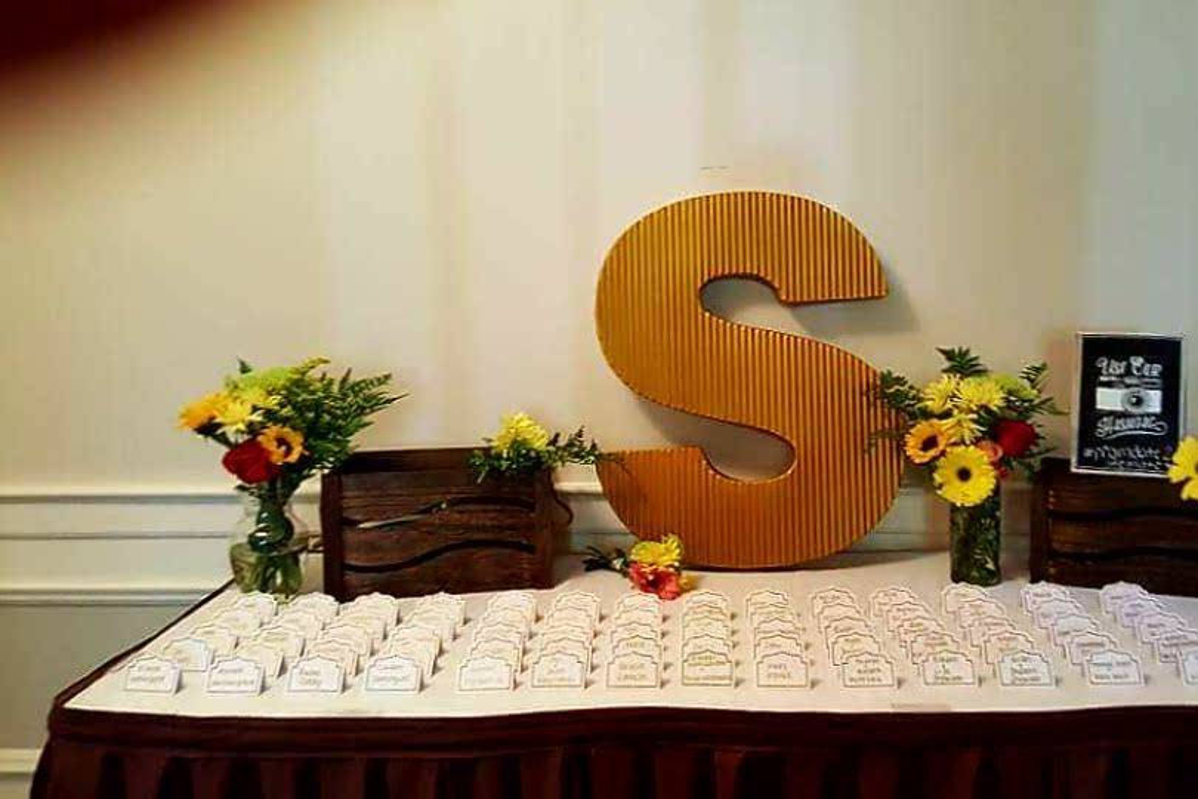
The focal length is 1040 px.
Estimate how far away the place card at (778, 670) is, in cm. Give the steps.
Edge pixels: (755, 670), (808, 670)
Actual size ~ 5.6 cm
Size in pixels = 808 - 755 = 53 px
Depth = focal length * actual size / size in pixels = 1040 * 5.6 / 53 = 109.9 cm
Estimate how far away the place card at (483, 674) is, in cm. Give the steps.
Edge pixels: (457, 674), (516, 674)
Actual size ~ 6.3 cm
Size in pixels = 516 - 457 = 59 px
Depth = focal length * actual size / size in pixels = 1040 * 6.3 / 59 = 111.1 cm
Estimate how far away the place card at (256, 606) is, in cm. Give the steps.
Edge pixels: (234, 607), (277, 607)
Actual size ~ 5.4 cm
Size in pixels = 277 - 234 = 43 px
Depth = focal length * actual size / size in pixels = 1040 * 5.4 / 43 = 130.6 cm
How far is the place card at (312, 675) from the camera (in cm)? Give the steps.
Edge pixels: (287, 675), (345, 677)
Actual size ~ 6.1 cm
Size in pixels = sqrt((345 - 287)**2 + (677 - 675)**2) = 58 px
Depth = focal length * actual size / size in pixels = 1040 * 6.1 / 58 = 109.4 cm
